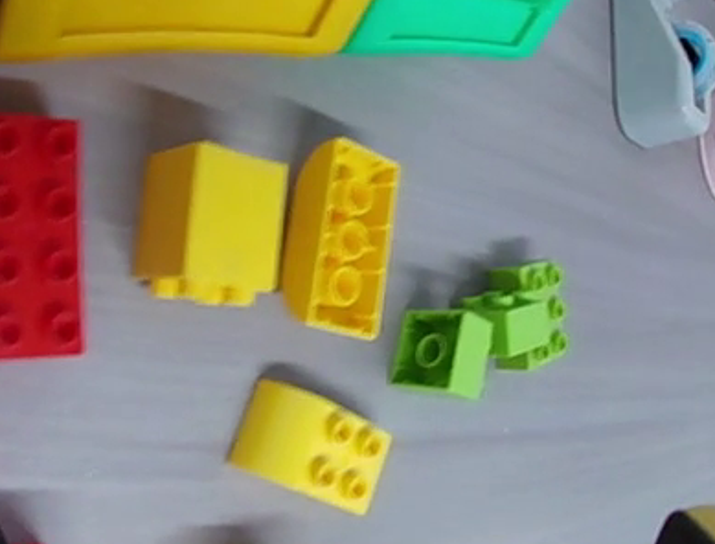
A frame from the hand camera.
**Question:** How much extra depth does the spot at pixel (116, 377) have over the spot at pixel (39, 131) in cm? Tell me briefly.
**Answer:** Close to 3.6 cm.

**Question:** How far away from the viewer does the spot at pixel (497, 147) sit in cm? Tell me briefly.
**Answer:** Around 37.6 cm.

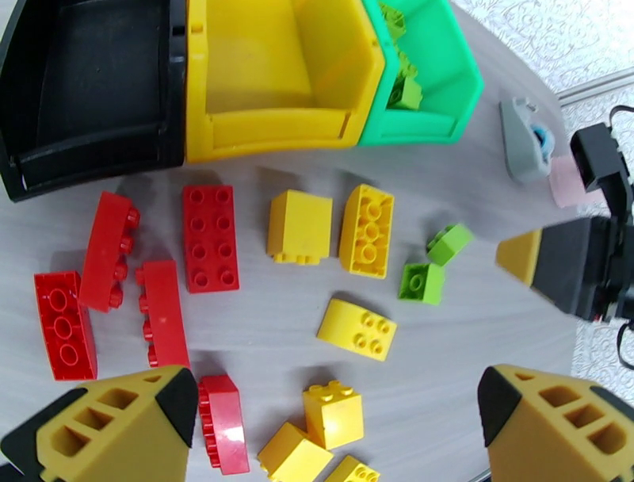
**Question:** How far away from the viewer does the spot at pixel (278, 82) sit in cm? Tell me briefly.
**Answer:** Around 23.7 cm.

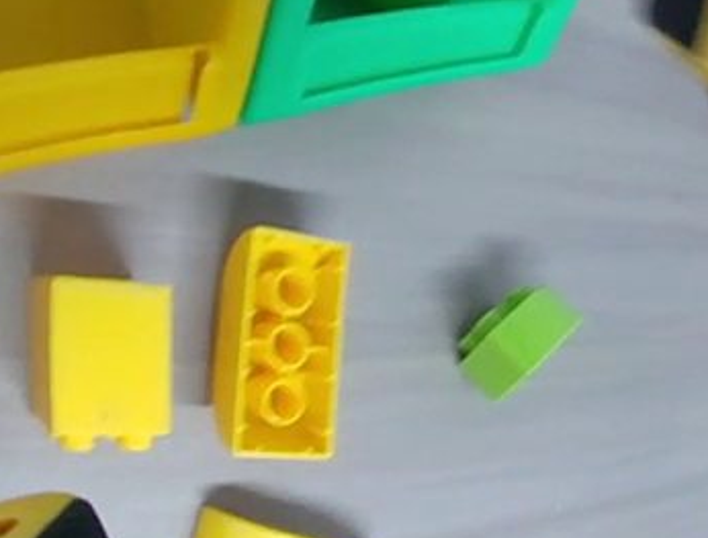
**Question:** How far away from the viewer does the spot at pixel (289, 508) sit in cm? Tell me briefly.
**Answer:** Around 27.0 cm.

